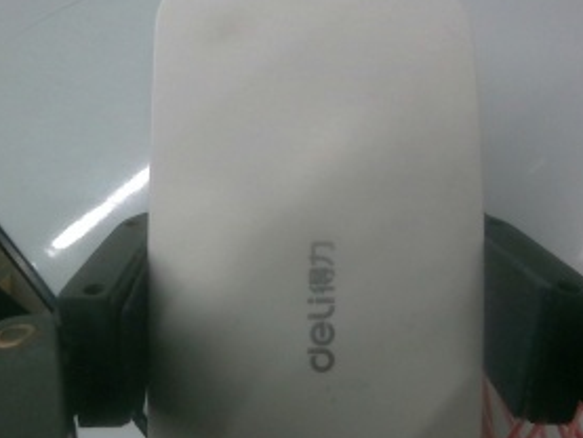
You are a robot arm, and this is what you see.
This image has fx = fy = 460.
does the camera sit more than 100 millimetres from the point at [344, 230]
a: No
b: Yes
Answer: a
does the camera sit more than 100 millimetres from the point at [127, 319]
a: No
b: Yes
Answer: a
does the camera sit more than 200 millimetres from the point at [304, 20]
a: Yes
b: No
Answer: b
does the camera sit more than 200 millimetres from the point at [358, 30]
a: Yes
b: No
Answer: b
does the camera sit more than 200 millimetres from the point at [41, 95]
a: No
b: Yes
Answer: a
